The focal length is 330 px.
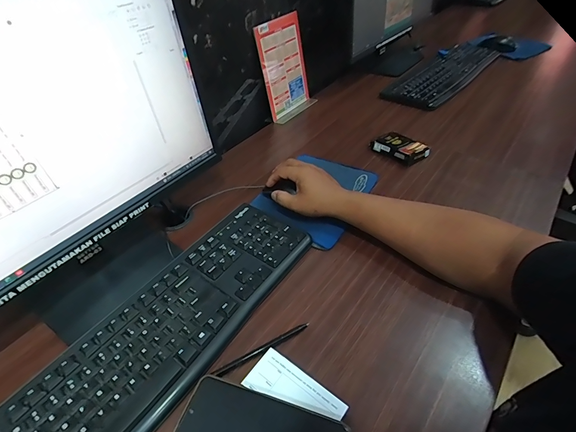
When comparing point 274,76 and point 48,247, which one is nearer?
point 48,247

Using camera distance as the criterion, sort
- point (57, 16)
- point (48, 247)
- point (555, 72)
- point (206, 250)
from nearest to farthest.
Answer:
1. point (57, 16)
2. point (48, 247)
3. point (206, 250)
4. point (555, 72)

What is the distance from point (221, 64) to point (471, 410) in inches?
27.18

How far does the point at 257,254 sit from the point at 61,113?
293 millimetres

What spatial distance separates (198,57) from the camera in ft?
2.040

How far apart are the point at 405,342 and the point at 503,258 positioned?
15.2 cm

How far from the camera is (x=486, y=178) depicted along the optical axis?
2.000 feet

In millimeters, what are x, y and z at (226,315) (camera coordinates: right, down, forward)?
(-77, 126, 413)

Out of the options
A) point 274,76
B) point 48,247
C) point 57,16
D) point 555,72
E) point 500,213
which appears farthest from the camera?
point 555,72

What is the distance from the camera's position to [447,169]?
1.954ft

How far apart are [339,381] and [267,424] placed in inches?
3.49

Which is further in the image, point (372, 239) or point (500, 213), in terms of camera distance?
point (500, 213)

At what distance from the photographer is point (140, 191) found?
1.566 feet

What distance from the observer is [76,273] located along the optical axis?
49.2 centimetres

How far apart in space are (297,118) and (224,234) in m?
0.454

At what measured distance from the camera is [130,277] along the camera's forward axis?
474 millimetres

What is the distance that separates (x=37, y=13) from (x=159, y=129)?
0.176 meters

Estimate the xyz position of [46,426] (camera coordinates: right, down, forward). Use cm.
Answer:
(-24.7, 21.6, 33.4)

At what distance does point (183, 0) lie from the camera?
0.554 meters

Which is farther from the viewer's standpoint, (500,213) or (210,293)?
(500,213)

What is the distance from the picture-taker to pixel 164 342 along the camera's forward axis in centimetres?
39.1

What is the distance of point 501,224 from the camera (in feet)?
1.319

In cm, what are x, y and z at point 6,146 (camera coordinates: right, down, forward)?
(-29.0, -7.2, 33.6)
